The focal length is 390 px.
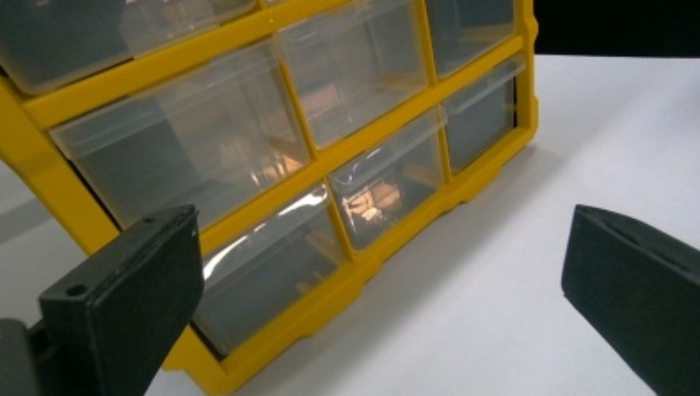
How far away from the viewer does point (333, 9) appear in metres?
0.23

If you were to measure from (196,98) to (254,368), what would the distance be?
18.3 cm

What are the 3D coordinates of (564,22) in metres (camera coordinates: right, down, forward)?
(0.461, -0.379, 0.836)

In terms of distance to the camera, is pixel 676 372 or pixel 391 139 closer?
pixel 676 372

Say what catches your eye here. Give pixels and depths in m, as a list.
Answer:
- bottom-row drawer (269, 269): 0.263 m

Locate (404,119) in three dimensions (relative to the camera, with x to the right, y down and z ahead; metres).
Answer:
(0.041, -0.059, 0.293)

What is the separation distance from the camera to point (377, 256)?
31.3cm

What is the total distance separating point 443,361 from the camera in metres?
0.25

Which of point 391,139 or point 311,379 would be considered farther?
point 391,139

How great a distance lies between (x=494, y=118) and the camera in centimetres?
38.3

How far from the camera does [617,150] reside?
0.38 metres

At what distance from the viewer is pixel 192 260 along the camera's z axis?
0.09m

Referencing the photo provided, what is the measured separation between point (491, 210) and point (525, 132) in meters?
0.10

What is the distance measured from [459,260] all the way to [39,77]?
0.945 ft

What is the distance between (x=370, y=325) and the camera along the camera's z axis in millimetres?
285

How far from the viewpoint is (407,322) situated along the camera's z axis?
0.919ft

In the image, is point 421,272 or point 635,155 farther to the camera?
point 635,155

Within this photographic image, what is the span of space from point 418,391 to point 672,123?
1.223 ft
